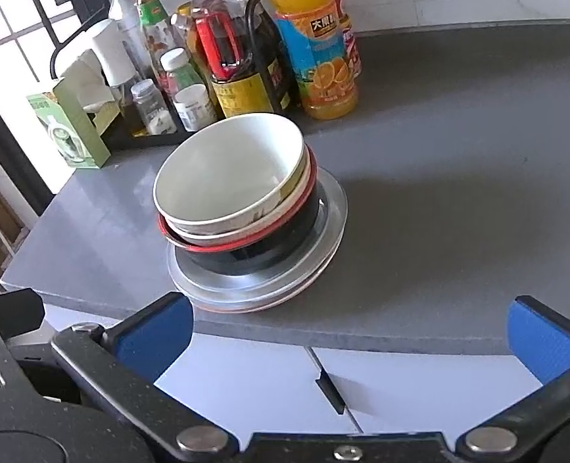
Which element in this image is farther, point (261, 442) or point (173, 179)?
point (173, 179)

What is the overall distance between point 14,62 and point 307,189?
1036mm

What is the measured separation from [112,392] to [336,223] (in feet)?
1.36

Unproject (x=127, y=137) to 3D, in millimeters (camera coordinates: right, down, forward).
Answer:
(-276, -156, 809)

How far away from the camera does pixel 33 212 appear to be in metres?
1.53

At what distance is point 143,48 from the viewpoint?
27.88 inches

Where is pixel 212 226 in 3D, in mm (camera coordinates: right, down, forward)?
(-61, -4, 409)

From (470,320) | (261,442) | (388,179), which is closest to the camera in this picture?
(261,442)

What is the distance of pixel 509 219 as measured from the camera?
1.535 ft

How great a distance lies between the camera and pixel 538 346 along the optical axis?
0.10 m

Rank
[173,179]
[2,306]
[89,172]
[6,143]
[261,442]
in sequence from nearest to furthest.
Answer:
[261,442], [2,306], [173,179], [89,172], [6,143]

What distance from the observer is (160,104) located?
743mm

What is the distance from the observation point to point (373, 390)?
1.822ft

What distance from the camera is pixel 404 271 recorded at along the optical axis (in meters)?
0.47

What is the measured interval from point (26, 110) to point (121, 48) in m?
0.67

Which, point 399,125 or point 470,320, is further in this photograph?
point 399,125

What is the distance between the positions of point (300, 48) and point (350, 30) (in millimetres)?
154

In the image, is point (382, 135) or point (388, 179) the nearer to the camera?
point (388, 179)

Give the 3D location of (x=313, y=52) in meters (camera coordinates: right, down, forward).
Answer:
(0.034, -0.231, 0.603)

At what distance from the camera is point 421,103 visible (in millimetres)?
645

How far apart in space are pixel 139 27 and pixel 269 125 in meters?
0.36

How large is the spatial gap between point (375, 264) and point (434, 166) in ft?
0.50

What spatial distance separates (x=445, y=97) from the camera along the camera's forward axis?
2.102ft
